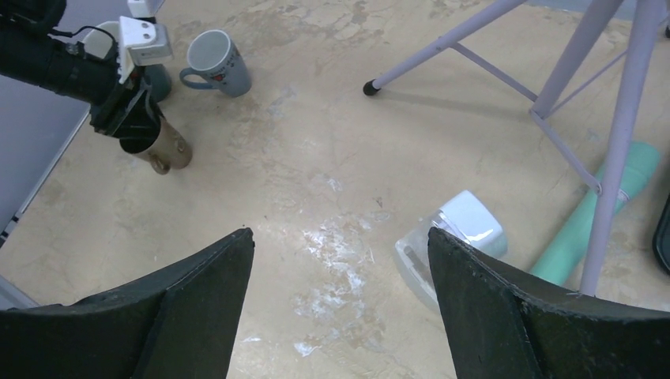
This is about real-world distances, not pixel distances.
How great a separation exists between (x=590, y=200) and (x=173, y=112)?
607mm

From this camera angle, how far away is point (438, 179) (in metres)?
0.442

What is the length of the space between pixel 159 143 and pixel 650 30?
0.506 metres

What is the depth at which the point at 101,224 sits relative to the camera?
538 mm

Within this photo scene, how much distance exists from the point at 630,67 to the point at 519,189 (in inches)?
7.94

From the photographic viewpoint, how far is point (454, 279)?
0.376ft

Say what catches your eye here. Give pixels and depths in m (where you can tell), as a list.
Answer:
- tripod [626,103]: 0.242 m
- green tube [636,170]: 0.357 m
- black tray [664,229]

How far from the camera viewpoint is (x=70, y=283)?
20.41 inches

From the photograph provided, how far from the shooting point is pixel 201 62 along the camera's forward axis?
0.486 m

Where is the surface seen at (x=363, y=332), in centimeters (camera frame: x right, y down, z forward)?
(2.6, 16.4, 40.7)

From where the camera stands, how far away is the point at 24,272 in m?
0.544

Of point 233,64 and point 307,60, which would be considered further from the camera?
point 307,60

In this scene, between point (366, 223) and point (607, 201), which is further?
point (366, 223)

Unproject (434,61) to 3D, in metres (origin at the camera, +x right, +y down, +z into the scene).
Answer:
(0.134, -0.193, 0.495)

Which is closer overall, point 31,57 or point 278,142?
point 31,57

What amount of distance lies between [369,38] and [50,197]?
0.595 metres

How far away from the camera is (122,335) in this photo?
6.3 cm

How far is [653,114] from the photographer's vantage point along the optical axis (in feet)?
1.341
